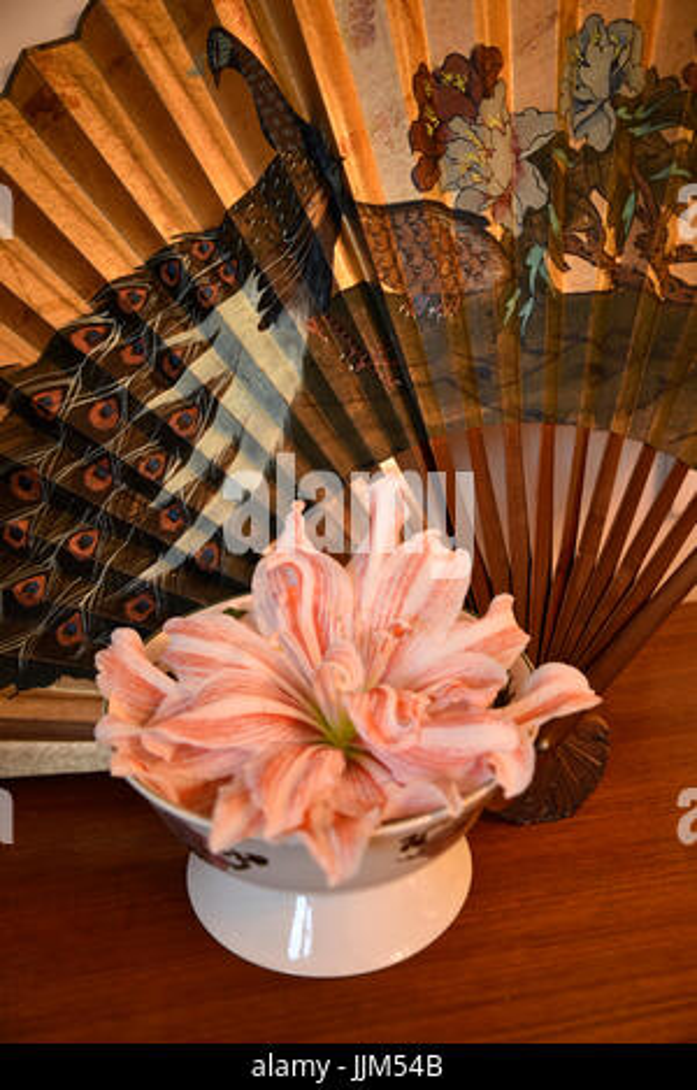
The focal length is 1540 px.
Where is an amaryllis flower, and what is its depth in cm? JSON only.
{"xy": [331, 693], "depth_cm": 51.8}
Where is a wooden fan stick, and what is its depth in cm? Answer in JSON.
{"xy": [542, 538], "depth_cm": 68.3}
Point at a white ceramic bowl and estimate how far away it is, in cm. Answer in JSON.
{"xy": [317, 912], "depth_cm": 55.0}
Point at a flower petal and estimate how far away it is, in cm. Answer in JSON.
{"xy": [233, 721], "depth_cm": 51.5}
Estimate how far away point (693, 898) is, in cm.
58.2
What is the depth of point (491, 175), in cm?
67.2
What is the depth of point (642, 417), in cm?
68.1
